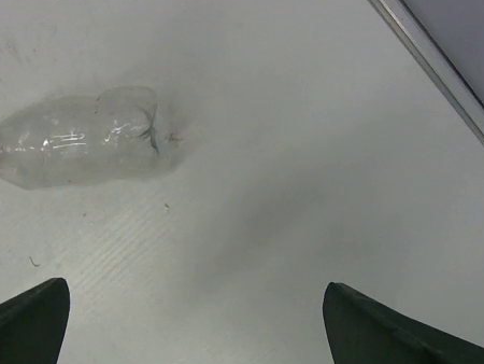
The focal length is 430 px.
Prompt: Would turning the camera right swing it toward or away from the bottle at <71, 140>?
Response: Away from

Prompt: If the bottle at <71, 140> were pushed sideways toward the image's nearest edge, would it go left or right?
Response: Left

